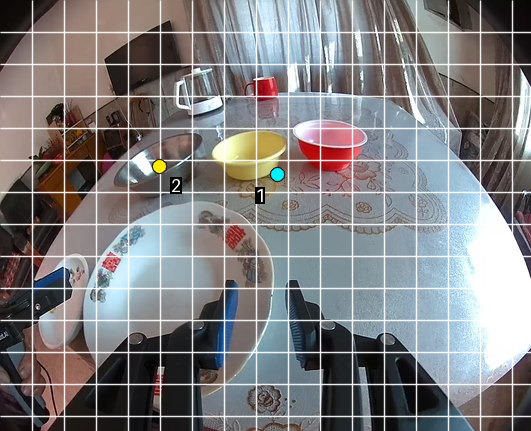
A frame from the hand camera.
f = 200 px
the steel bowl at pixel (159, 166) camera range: 35.0cm
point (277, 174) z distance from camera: 30.0cm
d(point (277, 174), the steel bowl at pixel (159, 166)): 23.3cm
